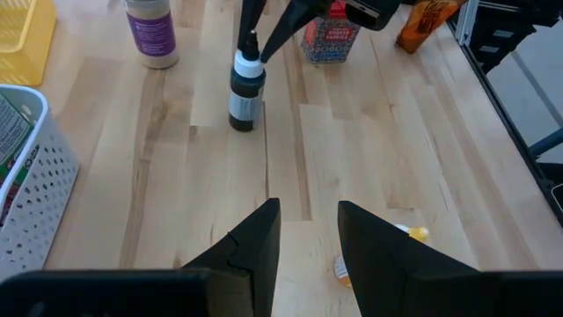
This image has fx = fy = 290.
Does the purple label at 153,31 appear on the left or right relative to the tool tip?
left
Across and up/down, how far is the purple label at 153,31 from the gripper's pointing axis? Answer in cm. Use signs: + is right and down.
[-15.5, -8.4]
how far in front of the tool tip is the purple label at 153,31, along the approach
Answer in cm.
24.4
